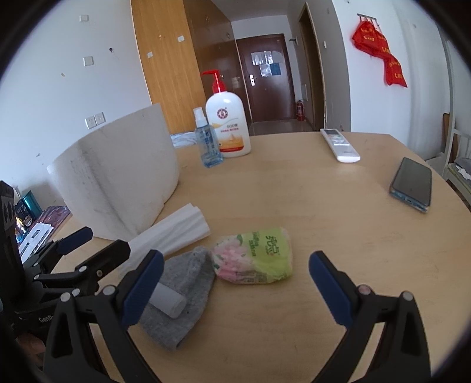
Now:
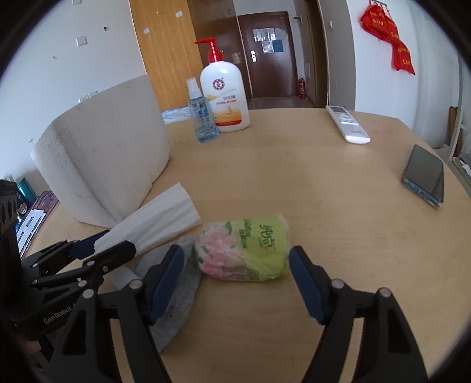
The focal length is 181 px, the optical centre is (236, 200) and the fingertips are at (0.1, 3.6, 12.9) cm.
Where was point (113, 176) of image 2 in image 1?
[131, 195]
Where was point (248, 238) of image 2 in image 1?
[257, 247]
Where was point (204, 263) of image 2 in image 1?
[220, 269]
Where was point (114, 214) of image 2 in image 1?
[131, 230]
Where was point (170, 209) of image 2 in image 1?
[183, 222]
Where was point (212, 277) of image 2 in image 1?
[226, 280]
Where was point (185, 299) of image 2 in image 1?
[200, 298]
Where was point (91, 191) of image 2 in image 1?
[111, 207]
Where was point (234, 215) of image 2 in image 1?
[241, 230]
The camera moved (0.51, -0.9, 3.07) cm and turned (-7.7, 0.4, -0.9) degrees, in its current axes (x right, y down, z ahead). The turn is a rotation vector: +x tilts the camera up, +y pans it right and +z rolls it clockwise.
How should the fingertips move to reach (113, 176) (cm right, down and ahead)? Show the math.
Match in image 1: (131, 195)
Lens distortion: too large to triangulate
Estimated depth ≈ 17.7 cm
Right of the camera ≈ -14.5 cm
Down from the camera ≈ -2.9 cm
From the fingertips = (right, down, depth) - fingertips = (-14.5, -2.9, 17.7) - (0.1, 3.6, 12.9) = (-14.6, -6.5, 4.8) cm
Between the fingers? no
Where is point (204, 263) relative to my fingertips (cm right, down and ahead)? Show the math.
Match in image 1: (220, 269)
Lens distortion: small
Without the rotation = (220, 269) rotated by (7.7, -0.4, 0.9) degrees = (219, 242)
Disparity in y = 242 - 263 = -21 px
Pixels from centre = 242 - 200 = 42 px
Depth = (focal length · move down - pixels from centre · move ahead) / disparity = (181 · (-0.9) - 42 · 3.07) / (-21) = (-162.9 - 128.94) / (-21) = -291.84 / (-21) = 13.9 cm
Right of the camera ≈ -2.6 cm
Down from the camera ≈ 5.1 cm
From the fingertips = (right, down, depth) - fingertips = (-2.6, 5.1, 13.9) - (0.1, 3.6, 12.9) = (-2.7, 1.5, 1.0) cm
Between the fingers? maybe
